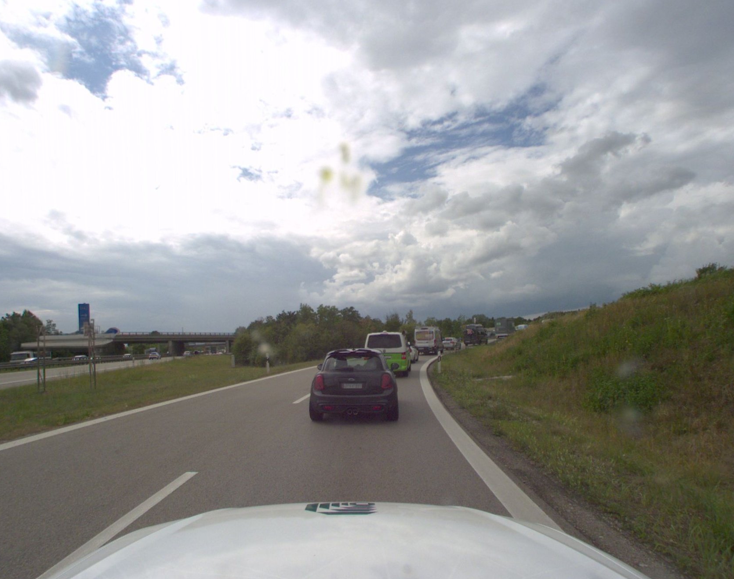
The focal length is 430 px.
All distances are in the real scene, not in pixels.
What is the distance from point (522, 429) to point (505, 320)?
6978cm

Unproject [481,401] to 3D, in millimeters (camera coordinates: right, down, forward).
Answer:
(2820, 2797, 10719)

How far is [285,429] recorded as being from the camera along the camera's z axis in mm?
7168

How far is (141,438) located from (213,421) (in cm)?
165

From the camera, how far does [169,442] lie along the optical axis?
249 inches

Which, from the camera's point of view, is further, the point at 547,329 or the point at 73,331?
the point at 547,329

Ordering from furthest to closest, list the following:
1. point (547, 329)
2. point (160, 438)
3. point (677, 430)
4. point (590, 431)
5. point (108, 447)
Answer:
1. point (547, 329)
2. point (590, 431)
3. point (677, 430)
4. point (160, 438)
5. point (108, 447)

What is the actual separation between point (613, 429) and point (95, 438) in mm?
8981

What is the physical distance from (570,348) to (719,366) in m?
7.42

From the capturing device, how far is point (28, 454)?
213 inches

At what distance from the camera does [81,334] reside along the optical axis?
621 inches

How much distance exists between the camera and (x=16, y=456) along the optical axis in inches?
213

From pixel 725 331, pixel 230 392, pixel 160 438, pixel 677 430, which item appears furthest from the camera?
pixel 230 392

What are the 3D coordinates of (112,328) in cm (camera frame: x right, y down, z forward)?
(-1012, 152, 1607)

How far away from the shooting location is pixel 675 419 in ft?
24.9

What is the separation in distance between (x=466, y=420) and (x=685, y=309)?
337 inches

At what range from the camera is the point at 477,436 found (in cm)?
692

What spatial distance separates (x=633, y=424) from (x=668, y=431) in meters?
0.83

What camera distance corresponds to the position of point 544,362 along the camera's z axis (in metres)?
15.5

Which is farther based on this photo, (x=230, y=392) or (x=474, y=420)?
(x=230, y=392)

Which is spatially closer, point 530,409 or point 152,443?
point 152,443

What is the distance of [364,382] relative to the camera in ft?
25.9

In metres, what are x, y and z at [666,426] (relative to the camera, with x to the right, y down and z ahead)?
(5.22, 2.40, 7.69)
